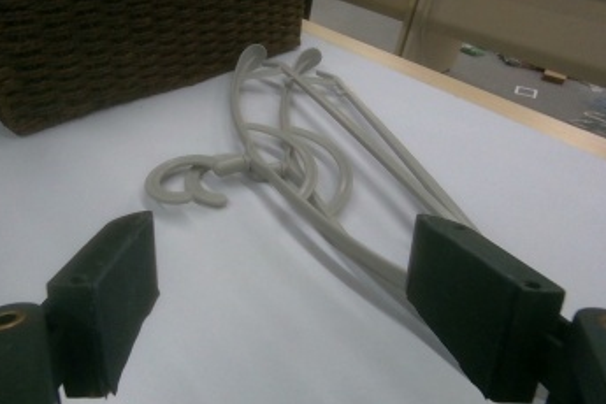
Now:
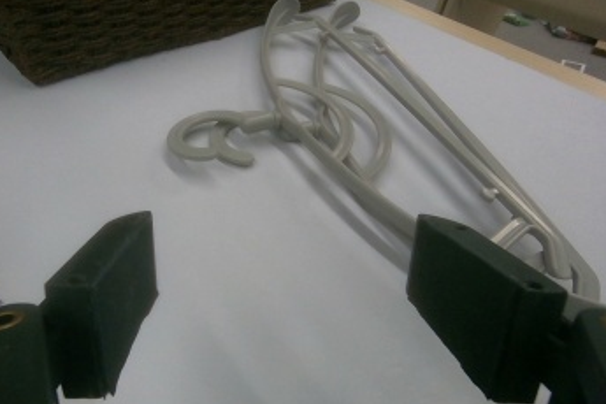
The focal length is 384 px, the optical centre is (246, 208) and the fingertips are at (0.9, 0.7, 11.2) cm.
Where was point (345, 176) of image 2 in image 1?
[310, 213]
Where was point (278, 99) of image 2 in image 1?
[247, 142]
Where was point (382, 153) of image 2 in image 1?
[343, 190]
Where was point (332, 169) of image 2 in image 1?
[299, 207]
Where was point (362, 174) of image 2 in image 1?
[326, 210]
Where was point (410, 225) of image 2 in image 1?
[370, 258]
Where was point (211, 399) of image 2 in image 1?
out of view
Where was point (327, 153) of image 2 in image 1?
[292, 192]
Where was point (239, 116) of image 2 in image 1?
[212, 160]
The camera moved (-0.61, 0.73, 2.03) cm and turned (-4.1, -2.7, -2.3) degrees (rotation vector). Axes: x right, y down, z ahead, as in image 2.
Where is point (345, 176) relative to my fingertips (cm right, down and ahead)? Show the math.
Match in image 1: (310, 213)
Lens distortion: small
With the camera's turn undone = (310, 213) rotated by (4.1, 2.7, 2.3) degrees = (329, 188)
Parallax in x = 329 - 345 = -16 px
Pixels from centre = 329 - 246 = 83 px
Depth = (focal length * move right - pixels from centre * move ahead) / parallax = (384 * (-0.61) - 83 * 2.03) / (-16) = (-234.24 - 168.49) / (-16) = -402.73 / (-16) = 25.2 cm
Right of the camera = (x - centre x) * depth / focal length = (345 - 246) * 25.2 / 384 = 6.5 cm
Down from the camera = (y - centre y) * depth / focal length = (176 - 208) * 25.2 / 384 = -2.1 cm
From the fingertips = (right, down, depth) - fingertips = (6.5, -2.1, 25.2) - (0.9, 0.7, 11.2) = (5.6, -2.8, 14.0) cm
Between the fingers? no
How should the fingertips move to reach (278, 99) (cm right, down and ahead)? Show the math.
Match in image 1: (247, 142)
Lens distortion: small
With the camera's turn undone = (247, 142) rotated by (4.1, 2.7, 2.3) degrees = (269, 114)
Parallax in y = 114 - 99 = 15 px
Pixels from centre = 114 - 208 = -94 px
Depth = (focal length * move down - pixels from centre * move ahead) / parallax = (384 * 0.73 - (-94) * 2.03) / 15 = (280.32 - (-190.82)) / 15 = 471.14 / 15 = 31.4 cm
Right of the camera = (x - centre x) * depth / focal length = (278 - 246) * 31.4 / 384 = 2.6 cm
Down from the camera = (y - centre y) * depth / focal length = (99 - 208) * 31.4 / 384 = -8.9 cm
From the fingertips = (right, down, depth) - fingertips = (2.6, -8.9, 31.4) - (0.9, 0.7, 11.2) = (1.7, -9.6, 20.2) cm
Between the fingers? no
